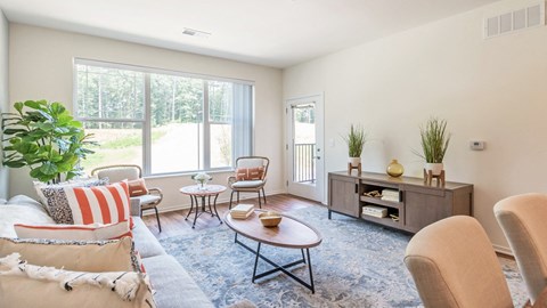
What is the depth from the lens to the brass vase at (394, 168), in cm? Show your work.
Edges: (395, 159), (395, 177)
True size across the view ~ 23.8 cm
Size in the image = 177 - 159 = 18 px
Focal length ~ 280 px
Distance from the camera = focal length * true size / size in the image = 280 * 23.8 / 18 = 370.2 cm
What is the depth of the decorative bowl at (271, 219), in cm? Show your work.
Edges: (258, 217), (282, 217)
True size across the view ~ 20.9 cm
Size in the image = 282 - 258 = 24 px
Distance from the camera = focal length * true size / size in the image = 280 * 20.9 / 24 = 243.8 cm
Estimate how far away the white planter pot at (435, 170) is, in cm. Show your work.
Edges: (424, 169), (443, 169)
True size across the view ~ 22.0 cm
Size in the image = 443 - 424 = 19 px
Distance from the camera = focal length * true size / size in the image = 280 * 22.0 / 19 = 324.2 cm
